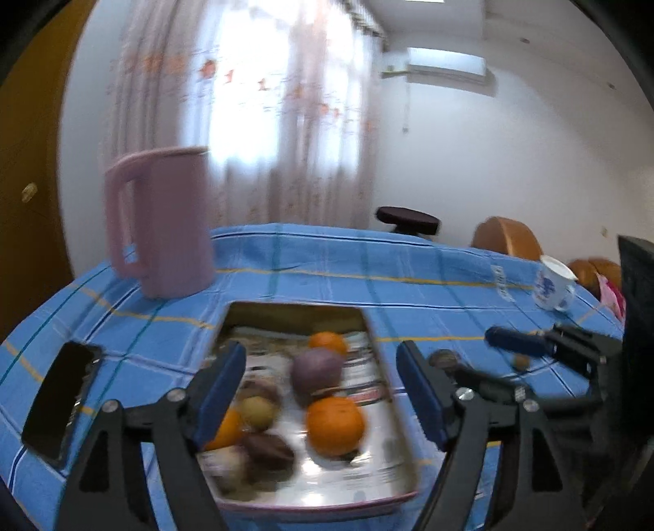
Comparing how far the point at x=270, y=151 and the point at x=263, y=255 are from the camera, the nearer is the point at x=263, y=255.
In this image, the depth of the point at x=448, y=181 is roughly 214.6cm.
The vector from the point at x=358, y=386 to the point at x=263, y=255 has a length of 29.1cm.
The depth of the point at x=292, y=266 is 42.5cm.
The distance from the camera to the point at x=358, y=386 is 21.7cm.
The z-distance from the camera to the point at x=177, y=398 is 6.9cm.
